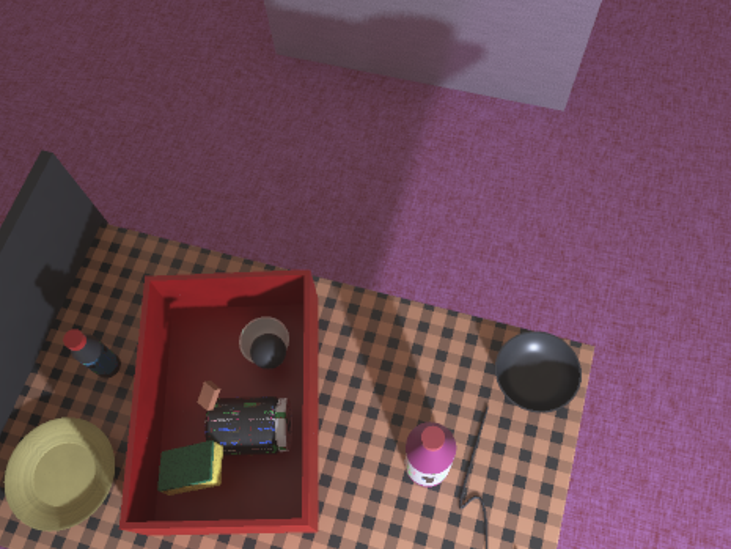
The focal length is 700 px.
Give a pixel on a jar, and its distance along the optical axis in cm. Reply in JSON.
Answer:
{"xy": [250, 425], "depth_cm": 101.0}

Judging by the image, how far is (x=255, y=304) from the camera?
117.8 cm

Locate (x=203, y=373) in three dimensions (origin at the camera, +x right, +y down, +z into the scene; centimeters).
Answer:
(-26.8, 16.4, 113.8)

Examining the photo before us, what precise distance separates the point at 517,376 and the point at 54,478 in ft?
2.469

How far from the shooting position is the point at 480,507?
1.033 m

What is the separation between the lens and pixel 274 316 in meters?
1.175

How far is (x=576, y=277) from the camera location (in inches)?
73.54

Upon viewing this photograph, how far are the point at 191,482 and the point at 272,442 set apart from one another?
12.8cm

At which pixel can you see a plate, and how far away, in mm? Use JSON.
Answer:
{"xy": [58, 474], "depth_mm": 1077}

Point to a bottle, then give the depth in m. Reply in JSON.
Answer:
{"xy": [429, 453], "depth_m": 0.897}

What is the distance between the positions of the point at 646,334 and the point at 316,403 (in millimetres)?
1064

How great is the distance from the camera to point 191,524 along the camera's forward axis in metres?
0.925

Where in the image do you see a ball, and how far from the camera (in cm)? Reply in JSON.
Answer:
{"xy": [268, 351], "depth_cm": 106.6}

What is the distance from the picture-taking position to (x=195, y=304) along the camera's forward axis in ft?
3.845

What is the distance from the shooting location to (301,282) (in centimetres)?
110.1

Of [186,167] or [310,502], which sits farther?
[186,167]

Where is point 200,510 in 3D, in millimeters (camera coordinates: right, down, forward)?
(-254, 362, 1045)

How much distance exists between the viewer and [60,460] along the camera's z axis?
3.563 feet

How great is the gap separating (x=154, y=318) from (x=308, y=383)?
0.282 meters
